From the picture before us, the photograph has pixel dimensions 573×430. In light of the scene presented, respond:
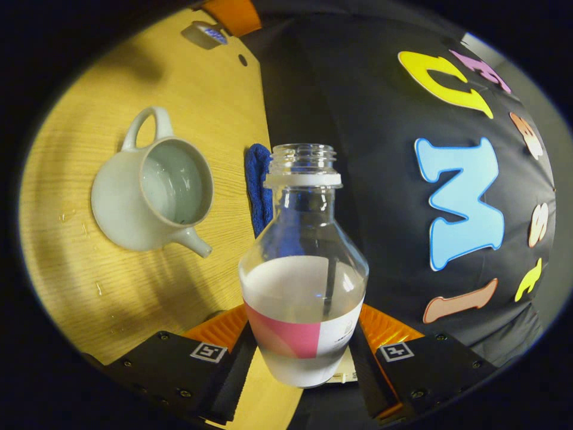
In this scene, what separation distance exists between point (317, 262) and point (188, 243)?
0.087m

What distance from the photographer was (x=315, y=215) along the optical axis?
8.2 cm

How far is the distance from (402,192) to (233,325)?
0.403 metres

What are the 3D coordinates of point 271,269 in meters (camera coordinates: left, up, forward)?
(0.007, -0.026, 0.079)

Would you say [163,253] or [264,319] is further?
[163,253]

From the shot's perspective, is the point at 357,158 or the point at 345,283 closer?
the point at 345,283

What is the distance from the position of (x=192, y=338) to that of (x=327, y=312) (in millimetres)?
80

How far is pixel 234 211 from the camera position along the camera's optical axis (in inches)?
10.38

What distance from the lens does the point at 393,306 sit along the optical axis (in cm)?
38.8

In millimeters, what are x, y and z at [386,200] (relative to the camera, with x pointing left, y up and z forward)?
(-213, 36, 364)

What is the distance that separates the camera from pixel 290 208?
0.083 m

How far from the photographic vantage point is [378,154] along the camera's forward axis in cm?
35.5

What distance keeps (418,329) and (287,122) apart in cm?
77.1

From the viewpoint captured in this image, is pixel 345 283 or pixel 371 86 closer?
pixel 345 283

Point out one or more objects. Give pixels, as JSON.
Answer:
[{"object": "clear water bottle", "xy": [304, 280]}, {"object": "white teapot", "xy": [152, 191]}]

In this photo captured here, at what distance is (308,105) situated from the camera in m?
0.391

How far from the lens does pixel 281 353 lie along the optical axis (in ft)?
0.267

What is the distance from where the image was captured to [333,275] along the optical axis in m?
0.073
